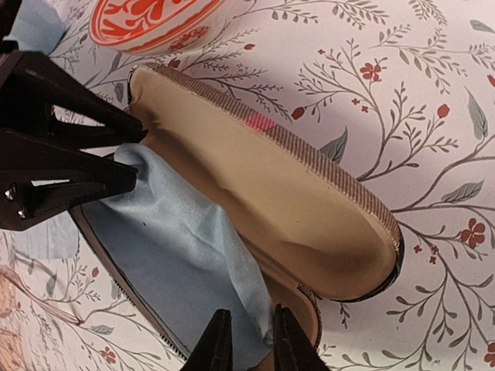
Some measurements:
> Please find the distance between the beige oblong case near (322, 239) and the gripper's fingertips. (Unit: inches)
1.7 inches
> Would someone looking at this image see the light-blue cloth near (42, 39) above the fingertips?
yes
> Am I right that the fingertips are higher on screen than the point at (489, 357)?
yes
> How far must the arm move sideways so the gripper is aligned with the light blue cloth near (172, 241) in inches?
left by 1.5 inches
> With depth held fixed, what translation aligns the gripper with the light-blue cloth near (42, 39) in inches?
left by 10.7 inches / up by 6.3 inches
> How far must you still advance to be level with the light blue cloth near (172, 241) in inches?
1.4 inches
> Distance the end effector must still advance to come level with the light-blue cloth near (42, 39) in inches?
9.1 inches
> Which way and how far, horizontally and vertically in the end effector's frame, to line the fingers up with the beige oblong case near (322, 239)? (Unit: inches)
right by 1.1 inches / up by 0.9 inches
